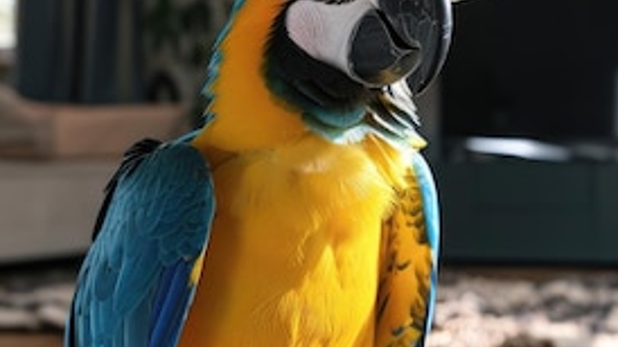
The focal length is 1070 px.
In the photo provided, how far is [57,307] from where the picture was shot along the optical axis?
8.35ft

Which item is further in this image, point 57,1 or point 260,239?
point 57,1

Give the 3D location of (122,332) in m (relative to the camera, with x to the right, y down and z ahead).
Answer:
(-0.11, 0.10, 0.68)

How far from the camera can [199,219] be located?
2.12ft

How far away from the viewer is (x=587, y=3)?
14.2 feet

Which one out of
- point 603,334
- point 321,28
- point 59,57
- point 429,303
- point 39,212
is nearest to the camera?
point 321,28

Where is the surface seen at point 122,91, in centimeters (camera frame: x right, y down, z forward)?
(-95, -42, 567)

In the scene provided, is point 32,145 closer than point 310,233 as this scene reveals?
No

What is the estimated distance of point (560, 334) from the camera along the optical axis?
2.09 metres

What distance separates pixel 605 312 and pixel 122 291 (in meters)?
2.02

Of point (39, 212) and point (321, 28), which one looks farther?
point (39, 212)

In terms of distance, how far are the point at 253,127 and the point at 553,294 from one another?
2.33 m

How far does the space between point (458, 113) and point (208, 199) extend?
156 inches

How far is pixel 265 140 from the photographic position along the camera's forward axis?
677mm

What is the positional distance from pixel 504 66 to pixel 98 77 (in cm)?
211

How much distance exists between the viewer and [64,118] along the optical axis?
14.1ft

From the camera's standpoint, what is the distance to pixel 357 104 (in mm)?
674

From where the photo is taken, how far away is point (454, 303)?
2.53m

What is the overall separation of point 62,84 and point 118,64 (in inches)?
12.2

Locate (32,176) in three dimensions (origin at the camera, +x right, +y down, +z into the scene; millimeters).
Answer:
(-937, 12, 3779)

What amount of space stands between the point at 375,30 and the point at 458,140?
398 cm

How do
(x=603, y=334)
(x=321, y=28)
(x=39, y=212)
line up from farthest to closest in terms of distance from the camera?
(x=39, y=212) → (x=603, y=334) → (x=321, y=28)

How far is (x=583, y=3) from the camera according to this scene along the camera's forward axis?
433 cm
